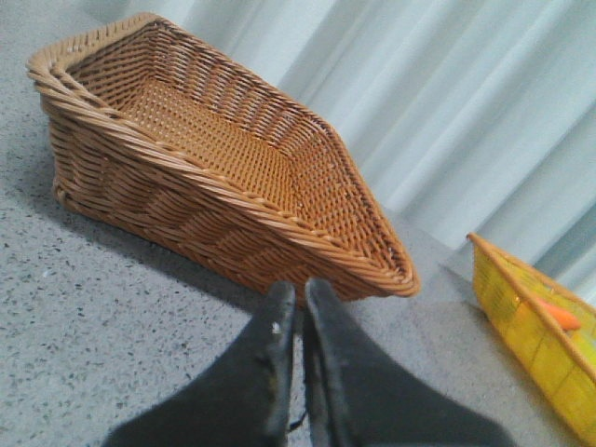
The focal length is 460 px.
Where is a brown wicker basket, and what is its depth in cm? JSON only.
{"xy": [214, 150], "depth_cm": 40.6}
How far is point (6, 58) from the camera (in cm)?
33.0
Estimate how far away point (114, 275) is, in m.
0.223
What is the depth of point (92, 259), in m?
0.223
